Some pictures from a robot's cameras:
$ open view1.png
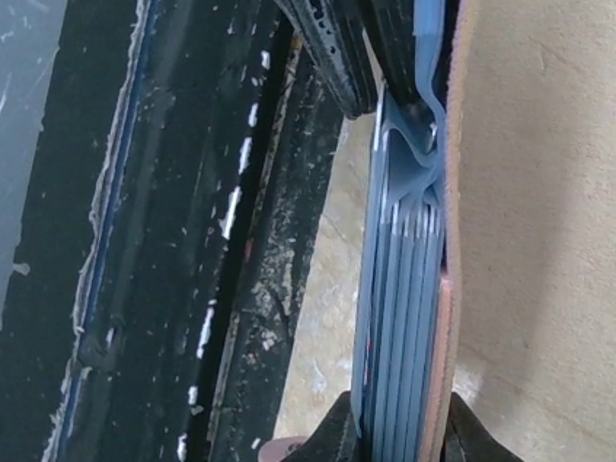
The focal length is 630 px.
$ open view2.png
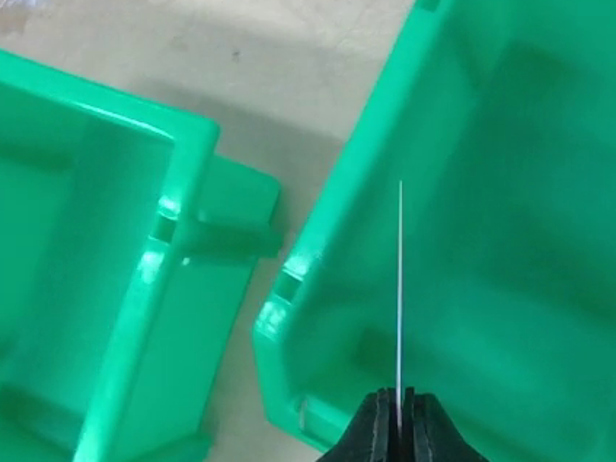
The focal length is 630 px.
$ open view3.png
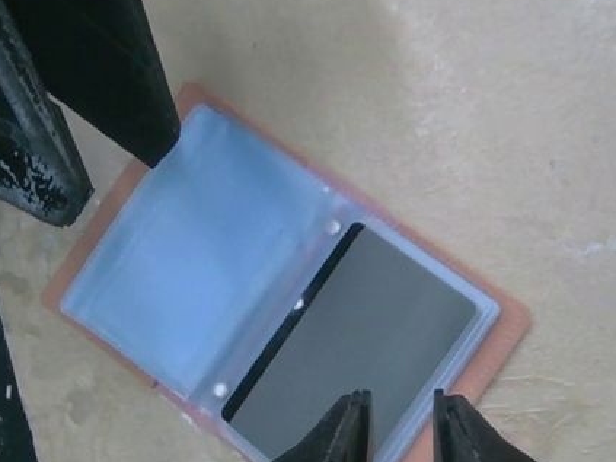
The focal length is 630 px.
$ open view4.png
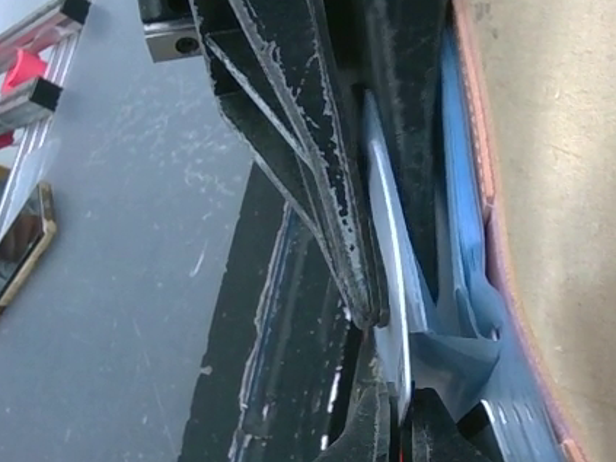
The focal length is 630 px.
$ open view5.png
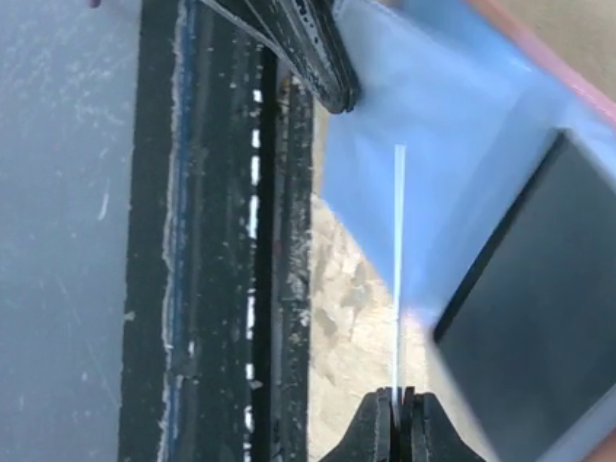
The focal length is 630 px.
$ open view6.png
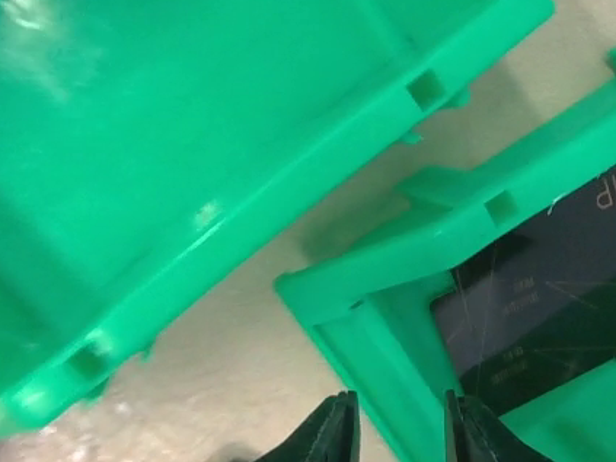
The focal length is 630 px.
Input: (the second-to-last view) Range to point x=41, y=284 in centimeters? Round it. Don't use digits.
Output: Forty-seven centimetres
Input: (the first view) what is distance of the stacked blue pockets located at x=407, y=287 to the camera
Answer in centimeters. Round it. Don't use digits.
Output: Ten centimetres
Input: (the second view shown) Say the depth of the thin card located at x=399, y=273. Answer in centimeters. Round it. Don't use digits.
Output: Twenty-four centimetres
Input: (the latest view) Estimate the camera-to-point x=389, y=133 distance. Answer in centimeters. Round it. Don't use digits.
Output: Thirteen centimetres
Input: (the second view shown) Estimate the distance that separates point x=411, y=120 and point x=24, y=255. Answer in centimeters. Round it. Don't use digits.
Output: Eighteen centimetres
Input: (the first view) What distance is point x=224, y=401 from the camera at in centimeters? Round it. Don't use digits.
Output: Twenty-five centimetres
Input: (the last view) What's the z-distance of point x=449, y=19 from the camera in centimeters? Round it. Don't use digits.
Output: Sixteen centimetres
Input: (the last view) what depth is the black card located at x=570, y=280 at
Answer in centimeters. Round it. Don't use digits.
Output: Twenty-two centimetres
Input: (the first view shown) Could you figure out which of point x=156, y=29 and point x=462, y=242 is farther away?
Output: Point x=156, y=29
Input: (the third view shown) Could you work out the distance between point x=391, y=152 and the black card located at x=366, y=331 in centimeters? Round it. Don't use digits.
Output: Seven centimetres
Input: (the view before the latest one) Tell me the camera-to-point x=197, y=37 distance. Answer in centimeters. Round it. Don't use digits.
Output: Thirty-five centimetres
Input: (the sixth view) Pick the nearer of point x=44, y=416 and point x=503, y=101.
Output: Point x=44, y=416
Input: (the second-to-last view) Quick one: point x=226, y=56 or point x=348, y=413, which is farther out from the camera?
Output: Point x=226, y=56
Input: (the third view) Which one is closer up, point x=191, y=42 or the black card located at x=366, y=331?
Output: The black card located at x=366, y=331
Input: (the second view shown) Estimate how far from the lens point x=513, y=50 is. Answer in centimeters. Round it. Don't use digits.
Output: Twenty-four centimetres
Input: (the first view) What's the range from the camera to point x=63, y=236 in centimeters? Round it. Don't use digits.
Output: Twenty-eight centimetres
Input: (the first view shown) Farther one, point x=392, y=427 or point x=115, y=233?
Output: Point x=115, y=233
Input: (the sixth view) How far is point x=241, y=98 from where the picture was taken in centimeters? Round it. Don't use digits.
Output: Twenty centimetres
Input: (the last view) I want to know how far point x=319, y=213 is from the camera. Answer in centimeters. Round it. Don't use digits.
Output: Twenty-one centimetres
